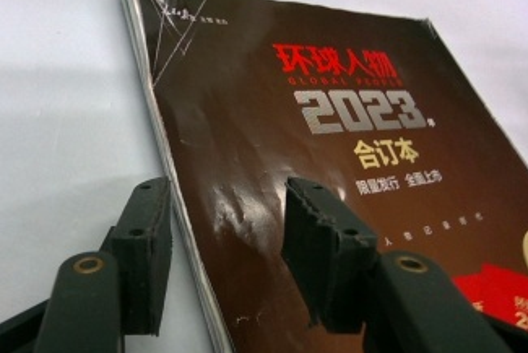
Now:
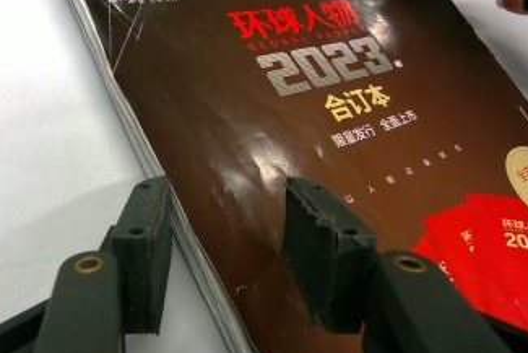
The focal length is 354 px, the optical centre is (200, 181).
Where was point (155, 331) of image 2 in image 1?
on the gripper
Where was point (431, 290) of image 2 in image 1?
on the gripper
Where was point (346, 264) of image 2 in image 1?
on the gripper
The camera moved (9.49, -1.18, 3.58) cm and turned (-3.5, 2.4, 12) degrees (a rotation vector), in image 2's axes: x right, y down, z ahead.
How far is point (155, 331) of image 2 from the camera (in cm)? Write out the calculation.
In image 1: it moves with the camera, so can't triangulate
Depth by eye ≈ 7.3 cm
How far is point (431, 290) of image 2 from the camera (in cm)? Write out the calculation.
In image 1: it moves with the camera, so can't triangulate
Depth by eye ≈ 5.9 cm
